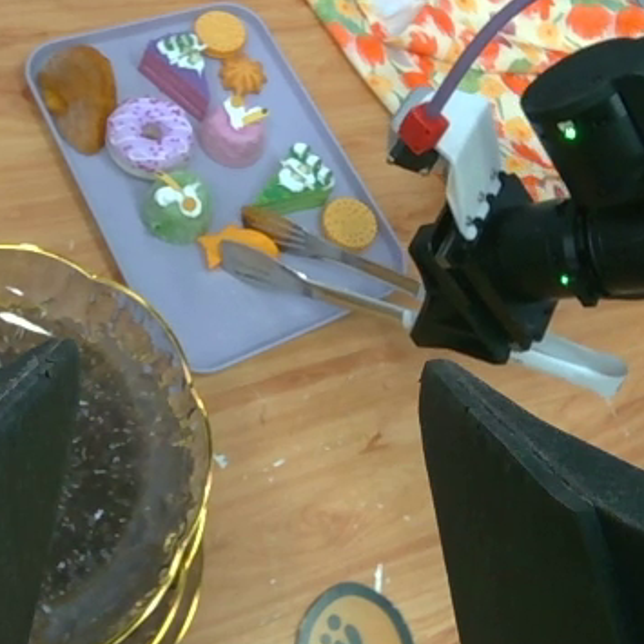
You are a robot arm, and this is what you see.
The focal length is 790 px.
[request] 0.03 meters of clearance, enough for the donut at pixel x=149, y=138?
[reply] no
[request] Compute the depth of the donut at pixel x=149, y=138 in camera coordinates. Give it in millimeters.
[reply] Along the camera's viewing axis, the donut at pixel x=149, y=138 is 618 millimeters out.
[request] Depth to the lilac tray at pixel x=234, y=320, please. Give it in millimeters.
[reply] Relative to the camera, the lilac tray at pixel x=234, y=320 sits at a depth of 588 millimeters.
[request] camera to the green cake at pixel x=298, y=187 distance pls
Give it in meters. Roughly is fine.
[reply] The green cake at pixel x=298, y=187 has a depth from the camera of 0.61 meters.
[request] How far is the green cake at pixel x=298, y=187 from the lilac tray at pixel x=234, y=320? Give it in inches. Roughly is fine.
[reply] Measured point to point, the green cake at pixel x=298, y=187 and the lilac tray at pixel x=234, y=320 are 5 inches apart.
